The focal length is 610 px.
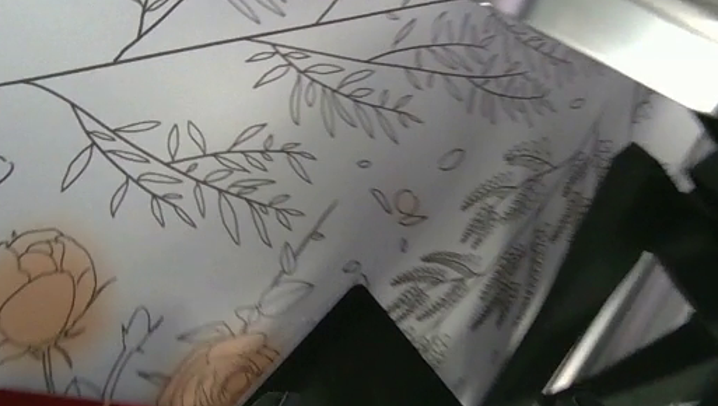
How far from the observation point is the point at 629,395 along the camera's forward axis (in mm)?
145

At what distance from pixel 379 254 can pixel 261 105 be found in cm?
4.1

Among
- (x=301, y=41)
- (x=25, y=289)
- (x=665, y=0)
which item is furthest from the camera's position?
(x=301, y=41)

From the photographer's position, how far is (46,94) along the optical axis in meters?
0.11

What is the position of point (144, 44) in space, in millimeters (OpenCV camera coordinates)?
(-38, -28, 112)

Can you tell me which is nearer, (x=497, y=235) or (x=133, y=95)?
(x=133, y=95)

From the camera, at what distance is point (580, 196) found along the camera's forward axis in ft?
0.55

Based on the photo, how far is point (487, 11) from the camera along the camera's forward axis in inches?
5.86

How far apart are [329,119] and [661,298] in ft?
0.41

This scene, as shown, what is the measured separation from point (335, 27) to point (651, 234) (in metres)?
0.08

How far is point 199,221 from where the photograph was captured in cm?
11.8

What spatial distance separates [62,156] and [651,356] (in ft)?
0.46

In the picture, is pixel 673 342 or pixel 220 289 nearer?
pixel 220 289

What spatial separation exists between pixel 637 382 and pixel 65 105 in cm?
13.9

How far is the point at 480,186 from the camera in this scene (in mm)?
150

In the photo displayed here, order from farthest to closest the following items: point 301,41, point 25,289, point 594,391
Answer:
point 594,391
point 301,41
point 25,289

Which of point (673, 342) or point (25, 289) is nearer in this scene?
point (25, 289)

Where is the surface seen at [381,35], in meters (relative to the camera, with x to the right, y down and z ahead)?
(0.005, -0.037, 0.135)

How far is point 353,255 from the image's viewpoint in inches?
5.26

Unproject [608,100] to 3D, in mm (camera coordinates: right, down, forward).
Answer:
(73, -30, 171)

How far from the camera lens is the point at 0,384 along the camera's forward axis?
104 millimetres

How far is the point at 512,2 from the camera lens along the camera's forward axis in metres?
0.07

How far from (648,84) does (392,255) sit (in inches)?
2.90
